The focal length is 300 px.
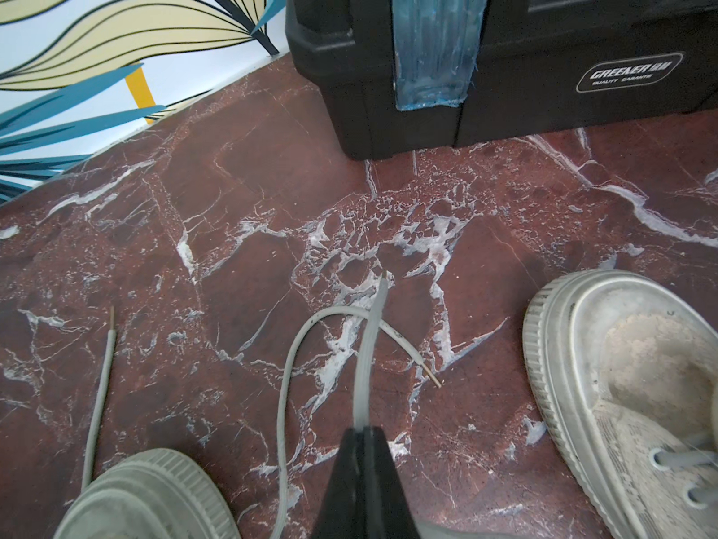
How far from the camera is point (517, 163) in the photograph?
252 mm

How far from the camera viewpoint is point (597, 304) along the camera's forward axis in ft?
0.533

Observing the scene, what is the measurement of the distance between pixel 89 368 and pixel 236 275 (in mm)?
139

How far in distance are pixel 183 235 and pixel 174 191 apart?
5.0 centimetres

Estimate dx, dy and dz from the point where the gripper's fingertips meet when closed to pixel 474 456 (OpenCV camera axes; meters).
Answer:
(0.073, 0.062, 0.097)

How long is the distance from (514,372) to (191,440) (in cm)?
23.4

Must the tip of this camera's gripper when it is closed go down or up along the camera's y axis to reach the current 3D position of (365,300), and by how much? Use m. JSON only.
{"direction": "up", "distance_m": 0.028}

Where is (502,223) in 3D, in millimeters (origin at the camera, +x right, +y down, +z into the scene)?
(114, -34, 238)

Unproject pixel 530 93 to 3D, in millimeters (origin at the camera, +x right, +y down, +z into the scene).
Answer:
(121, -116, 210)

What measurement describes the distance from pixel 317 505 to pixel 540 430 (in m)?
0.150

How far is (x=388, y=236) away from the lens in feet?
0.816

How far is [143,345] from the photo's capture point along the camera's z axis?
25.1cm

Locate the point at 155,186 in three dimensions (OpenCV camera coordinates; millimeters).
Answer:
(-202, -77, 302)

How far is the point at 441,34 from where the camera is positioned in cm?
15.8

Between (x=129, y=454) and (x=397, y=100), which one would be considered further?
(x=129, y=454)

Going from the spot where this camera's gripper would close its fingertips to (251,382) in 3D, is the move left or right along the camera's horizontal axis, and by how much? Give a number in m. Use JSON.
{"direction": "left", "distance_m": 0.082}

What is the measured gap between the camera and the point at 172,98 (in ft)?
1.140

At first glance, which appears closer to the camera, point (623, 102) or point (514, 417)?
point (514, 417)

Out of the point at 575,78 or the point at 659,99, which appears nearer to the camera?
the point at 575,78

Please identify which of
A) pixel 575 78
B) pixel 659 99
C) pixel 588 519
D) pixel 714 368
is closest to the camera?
pixel 714 368

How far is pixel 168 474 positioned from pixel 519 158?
0.333 meters

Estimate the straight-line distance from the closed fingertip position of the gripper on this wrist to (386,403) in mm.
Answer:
121

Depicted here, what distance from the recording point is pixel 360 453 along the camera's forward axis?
0.265 ft

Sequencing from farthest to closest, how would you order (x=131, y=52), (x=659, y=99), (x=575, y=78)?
(x=131, y=52) > (x=659, y=99) > (x=575, y=78)

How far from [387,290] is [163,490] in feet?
0.600

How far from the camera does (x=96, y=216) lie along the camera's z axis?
0.988ft

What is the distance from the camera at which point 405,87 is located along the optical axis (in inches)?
7.26
